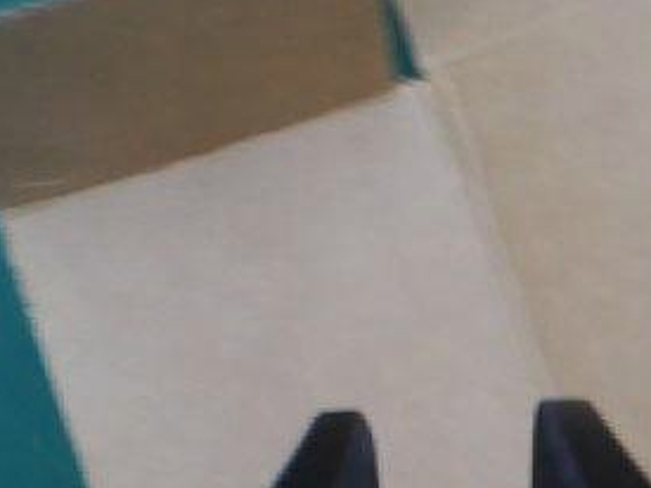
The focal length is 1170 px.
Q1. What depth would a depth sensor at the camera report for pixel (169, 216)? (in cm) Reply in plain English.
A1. The z-distance from the camera to pixel (169, 216) is 29.1 cm.

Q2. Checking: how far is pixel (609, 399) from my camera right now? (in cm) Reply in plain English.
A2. From the lens, pixel (609, 399) is about 25.4 cm away.

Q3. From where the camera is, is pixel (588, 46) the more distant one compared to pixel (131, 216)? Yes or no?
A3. No.

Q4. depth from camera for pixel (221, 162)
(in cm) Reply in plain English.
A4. Seen from the camera, pixel (221, 162) lies at a depth of 28.3 cm.

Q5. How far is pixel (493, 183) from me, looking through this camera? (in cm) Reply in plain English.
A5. The z-distance from the camera to pixel (493, 183) is 25.7 cm.

